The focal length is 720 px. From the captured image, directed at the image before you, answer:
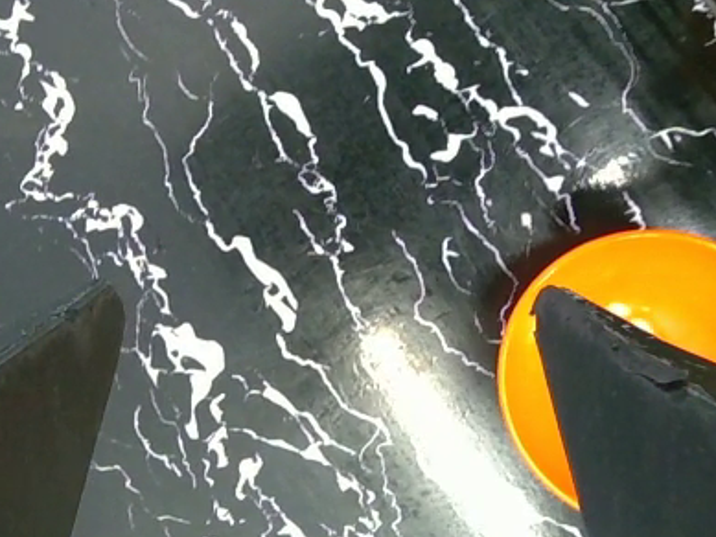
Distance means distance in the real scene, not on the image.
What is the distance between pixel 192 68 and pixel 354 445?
0.659ft

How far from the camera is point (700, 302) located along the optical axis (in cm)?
29.6

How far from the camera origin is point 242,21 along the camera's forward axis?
343 mm

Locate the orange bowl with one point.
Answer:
(659, 319)

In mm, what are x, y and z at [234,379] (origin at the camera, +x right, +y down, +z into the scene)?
(-61, 54, 358)

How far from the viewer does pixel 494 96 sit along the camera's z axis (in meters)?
0.328

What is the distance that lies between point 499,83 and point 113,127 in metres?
0.193

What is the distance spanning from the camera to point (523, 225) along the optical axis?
0.331 metres

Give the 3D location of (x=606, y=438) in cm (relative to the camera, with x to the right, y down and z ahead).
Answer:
(3.9, 2.7, 11.6)

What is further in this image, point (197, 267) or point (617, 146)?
point (197, 267)

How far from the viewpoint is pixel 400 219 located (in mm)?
339

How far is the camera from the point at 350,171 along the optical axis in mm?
341

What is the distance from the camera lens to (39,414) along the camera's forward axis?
0.353ft

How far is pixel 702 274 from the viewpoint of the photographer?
0.286 meters

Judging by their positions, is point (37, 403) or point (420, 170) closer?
point (37, 403)

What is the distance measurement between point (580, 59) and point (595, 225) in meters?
0.075

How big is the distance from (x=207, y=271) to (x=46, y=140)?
4.35 inches

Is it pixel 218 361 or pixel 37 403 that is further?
pixel 218 361
